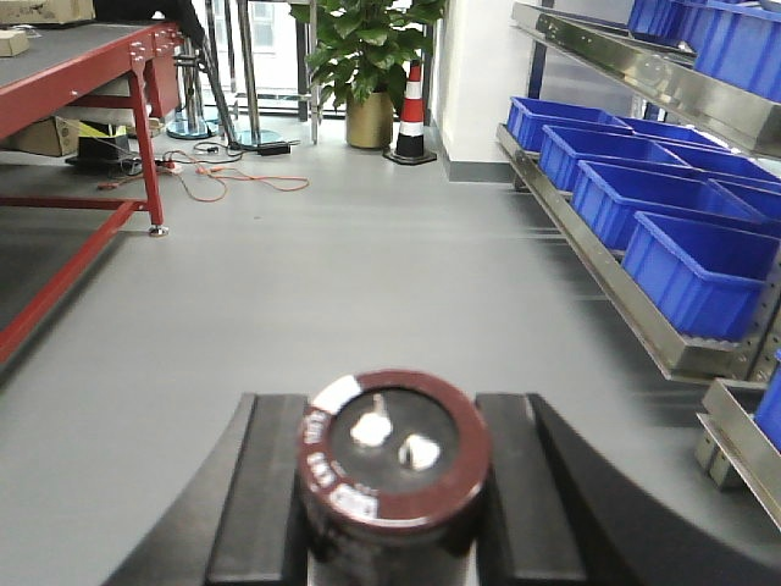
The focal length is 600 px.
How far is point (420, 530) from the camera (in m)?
0.087
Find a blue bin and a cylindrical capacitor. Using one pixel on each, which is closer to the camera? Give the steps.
Blue bin: at (703, 271), depth ≈ 130.9 cm
Cylindrical capacitor: at (394, 444), depth ≈ 9.6 cm
Comparison: 9.6 < 130.9
Closer to the camera: cylindrical capacitor
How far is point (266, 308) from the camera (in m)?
2.032
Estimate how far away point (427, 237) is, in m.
2.514
